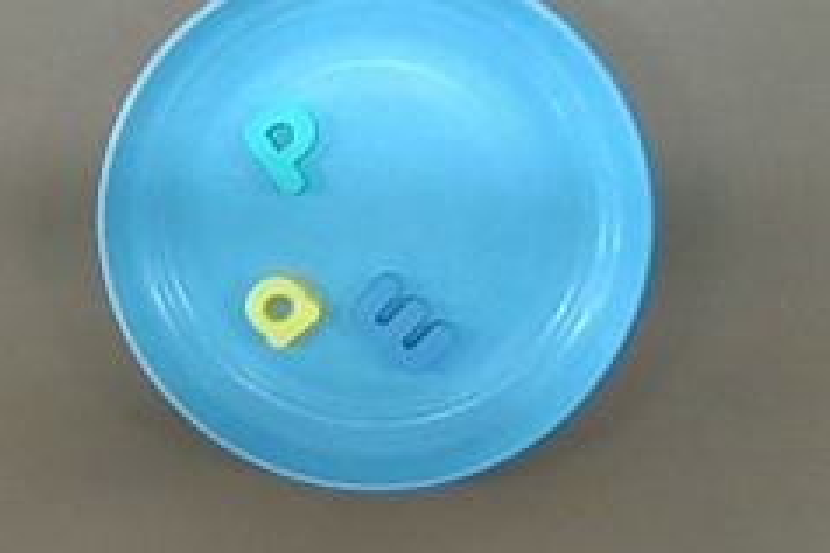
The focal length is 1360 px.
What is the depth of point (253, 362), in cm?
51.7
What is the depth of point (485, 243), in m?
0.50
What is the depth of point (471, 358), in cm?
50.9
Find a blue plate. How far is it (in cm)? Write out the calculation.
Pixel: (379, 215)
Opposite edges: (99, 220), (653, 220)
Apparent span = 653 - 99 = 554 px
True span: about 19.7 cm
Distance from the camera = focal length * true span / apparent span = 1360 * 19.7 / 554 = 48.4 cm
